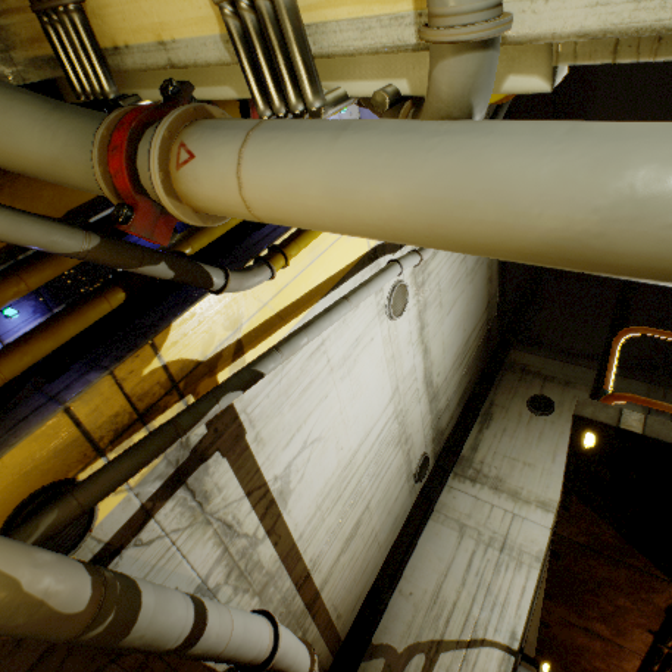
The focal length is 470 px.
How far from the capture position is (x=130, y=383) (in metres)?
4.84

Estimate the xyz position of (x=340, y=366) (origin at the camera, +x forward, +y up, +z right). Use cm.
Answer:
(814, -49, 10)

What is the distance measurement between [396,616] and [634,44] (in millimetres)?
12423

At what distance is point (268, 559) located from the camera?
305 inches

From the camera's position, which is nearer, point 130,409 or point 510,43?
point 510,43

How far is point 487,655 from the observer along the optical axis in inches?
414

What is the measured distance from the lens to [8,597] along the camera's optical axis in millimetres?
3111

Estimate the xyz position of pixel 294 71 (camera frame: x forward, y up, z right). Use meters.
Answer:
(2.09, 1.23, -0.19)

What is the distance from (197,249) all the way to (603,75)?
2847 centimetres

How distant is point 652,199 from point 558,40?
2.43 ft

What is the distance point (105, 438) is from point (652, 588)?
18.8ft

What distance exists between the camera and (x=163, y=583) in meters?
5.97

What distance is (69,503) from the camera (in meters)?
4.20

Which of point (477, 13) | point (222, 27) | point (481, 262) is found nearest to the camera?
point (477, 13)

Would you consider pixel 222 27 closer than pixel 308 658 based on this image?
Yes

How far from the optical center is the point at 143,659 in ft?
19.7

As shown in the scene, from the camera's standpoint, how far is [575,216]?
1360mm

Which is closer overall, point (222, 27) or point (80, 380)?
point (222, 27)

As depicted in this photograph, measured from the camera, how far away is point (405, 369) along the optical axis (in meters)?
10.5

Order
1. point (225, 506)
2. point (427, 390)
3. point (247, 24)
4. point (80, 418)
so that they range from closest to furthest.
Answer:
point (247, 24) → point (80, 418) → point (225, 506) → point (427, 390)

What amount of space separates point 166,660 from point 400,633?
6545mm

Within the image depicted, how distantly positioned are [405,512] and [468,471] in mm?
2362

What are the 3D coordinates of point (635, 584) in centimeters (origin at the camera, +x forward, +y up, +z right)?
(507, -260, 319)
